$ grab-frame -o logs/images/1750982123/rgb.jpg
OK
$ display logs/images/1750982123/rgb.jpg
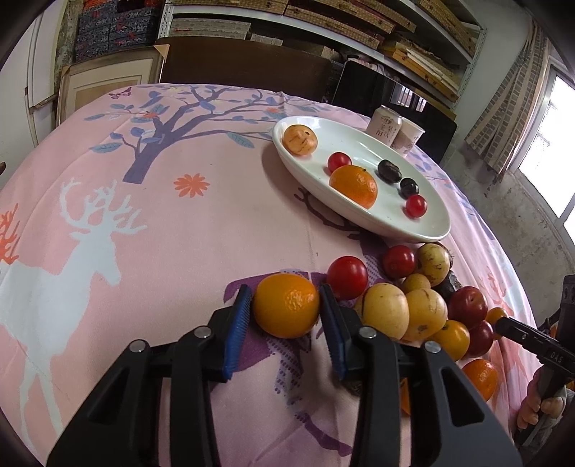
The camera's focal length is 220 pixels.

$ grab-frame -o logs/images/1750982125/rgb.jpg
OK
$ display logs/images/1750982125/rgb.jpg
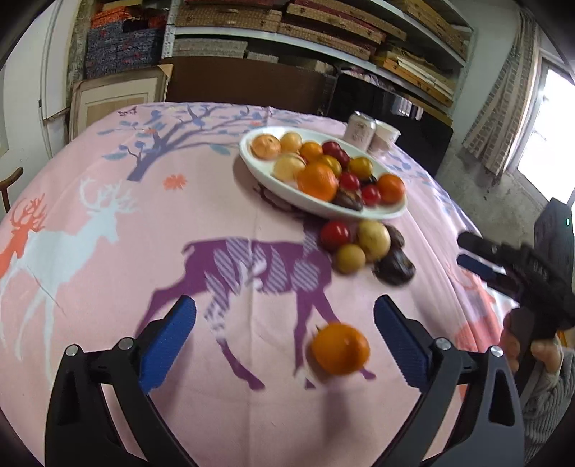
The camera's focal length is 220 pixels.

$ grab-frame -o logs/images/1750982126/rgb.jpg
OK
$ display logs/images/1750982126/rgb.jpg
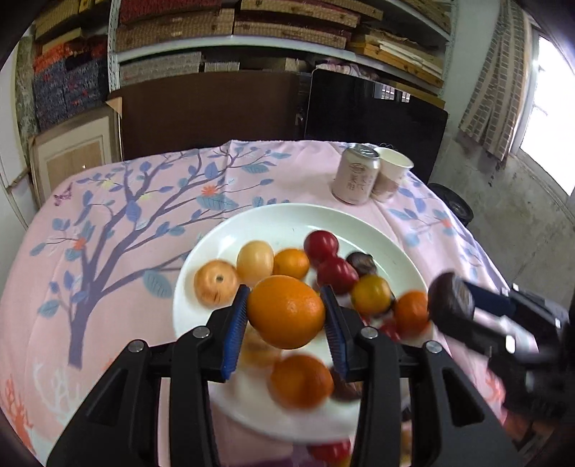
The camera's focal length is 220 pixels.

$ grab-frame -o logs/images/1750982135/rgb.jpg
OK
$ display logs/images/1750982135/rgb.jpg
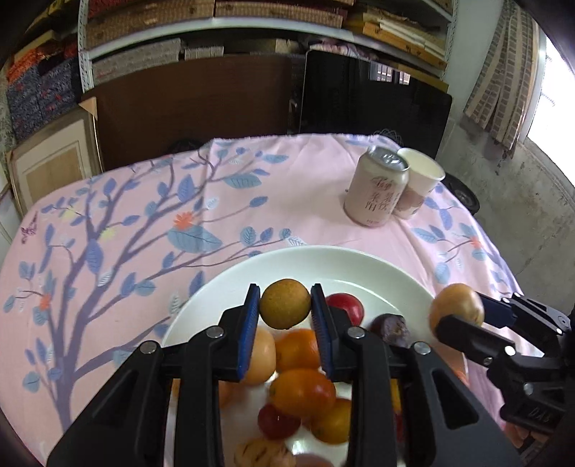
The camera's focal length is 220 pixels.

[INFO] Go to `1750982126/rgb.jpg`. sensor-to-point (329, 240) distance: 230 mm
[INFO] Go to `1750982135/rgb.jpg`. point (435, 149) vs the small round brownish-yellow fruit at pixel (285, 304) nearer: the small round brownish-yellow fruit at pixel (285, 304)
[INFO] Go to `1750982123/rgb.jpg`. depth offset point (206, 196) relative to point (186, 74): -582 mm
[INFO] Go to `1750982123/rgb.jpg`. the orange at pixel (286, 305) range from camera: 107 mm
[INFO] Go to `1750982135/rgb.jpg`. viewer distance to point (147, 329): 159 mm
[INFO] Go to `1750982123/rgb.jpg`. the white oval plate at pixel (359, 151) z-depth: 337 mm
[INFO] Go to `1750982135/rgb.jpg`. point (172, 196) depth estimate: 265 mm
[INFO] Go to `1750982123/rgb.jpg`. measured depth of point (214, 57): 745 mm
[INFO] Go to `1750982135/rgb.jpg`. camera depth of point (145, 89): 583 mm
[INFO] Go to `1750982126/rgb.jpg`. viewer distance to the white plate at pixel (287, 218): 274 mm
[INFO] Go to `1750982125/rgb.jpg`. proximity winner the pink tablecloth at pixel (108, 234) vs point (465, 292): the pink tablecloth at pixel (108, 234)
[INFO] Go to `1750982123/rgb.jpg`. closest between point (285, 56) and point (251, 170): point (251, 170)
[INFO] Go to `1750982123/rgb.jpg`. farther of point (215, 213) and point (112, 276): point (215, 213)
